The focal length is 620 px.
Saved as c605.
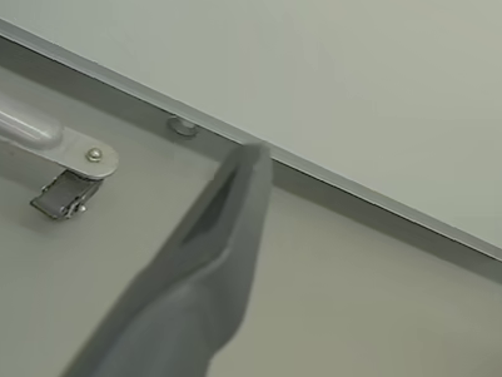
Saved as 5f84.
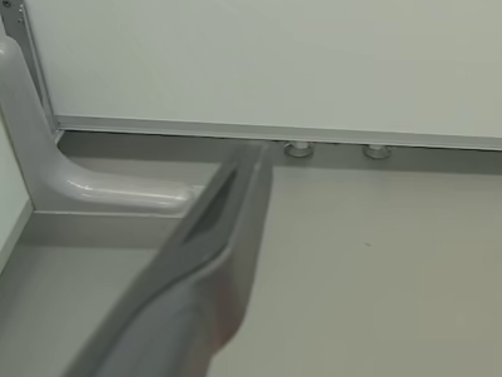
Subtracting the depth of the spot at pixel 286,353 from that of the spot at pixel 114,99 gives 11.5 cm.
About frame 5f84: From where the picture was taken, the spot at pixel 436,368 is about 58.9 cm away.
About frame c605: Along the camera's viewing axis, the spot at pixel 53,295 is 61.8 cm out.
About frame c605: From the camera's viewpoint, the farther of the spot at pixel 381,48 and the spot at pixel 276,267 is the spot at pixel 276,267.
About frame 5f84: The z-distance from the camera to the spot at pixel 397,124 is 71.9 cm.
